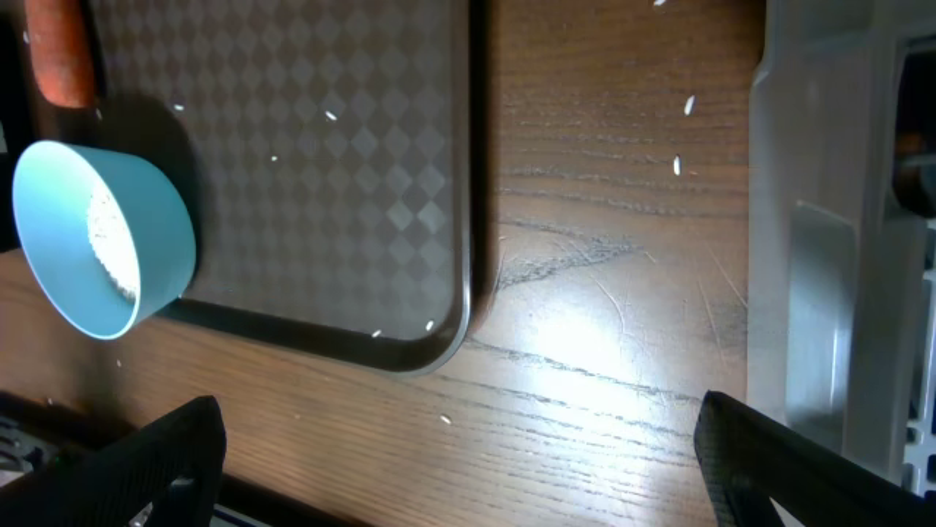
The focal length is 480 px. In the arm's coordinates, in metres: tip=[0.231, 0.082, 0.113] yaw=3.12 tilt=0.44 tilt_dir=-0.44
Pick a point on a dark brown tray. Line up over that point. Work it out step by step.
Dark brown tray: pixel (290, 103)
Going straight down, the gripper lands at: (581, 273)
Error right in the picture ~ -0.153 m
Error up in the picture ~ 0.075 m
Picture right, in the arm's axes = (cos(yaw), sin(yaw)) = (cos(3.12), sin(3.12)) = (-1.000, 0.022)
Picture up, in the arm's axes = (-sin(yaw), cos(yaw)) = (-0.022, -1.000)
Move = error right * picture right + error up * picture up = -0.153 * (-1.000, 0.022) + 0.075 * (-0.022, -1.000) = (0.151, -0.078) m
Goal = tip + move = (0.231, 0.082) + (0.151, -0.078) = (0.382, 0.004) m
Distance to move = sqrt(0.151**2 + (-0.078)**2) = 0.170 m
Lined up to begin with (within 0.02 m)? 0.170 >= 0.02, so no
